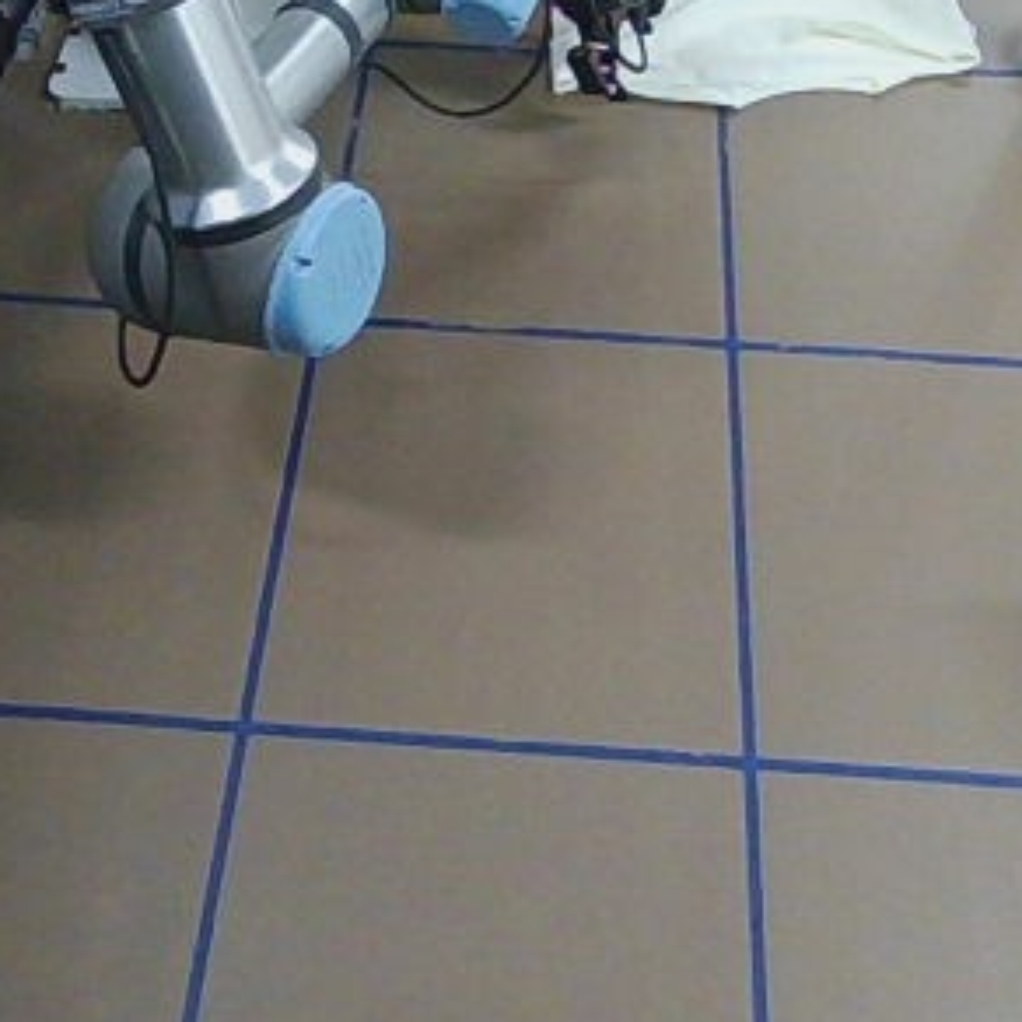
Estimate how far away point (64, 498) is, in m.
1.14
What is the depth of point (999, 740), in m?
1.02
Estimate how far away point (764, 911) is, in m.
0.94
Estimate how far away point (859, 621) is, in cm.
107.2
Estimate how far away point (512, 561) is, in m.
1.10
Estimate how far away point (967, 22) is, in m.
1.48
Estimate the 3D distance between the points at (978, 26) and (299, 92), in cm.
86.2
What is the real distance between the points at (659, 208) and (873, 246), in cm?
21.8
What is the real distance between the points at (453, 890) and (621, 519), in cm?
33.8
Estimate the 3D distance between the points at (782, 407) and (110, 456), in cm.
61.3
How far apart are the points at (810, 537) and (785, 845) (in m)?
0.27
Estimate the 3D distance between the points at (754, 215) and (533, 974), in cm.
75.7
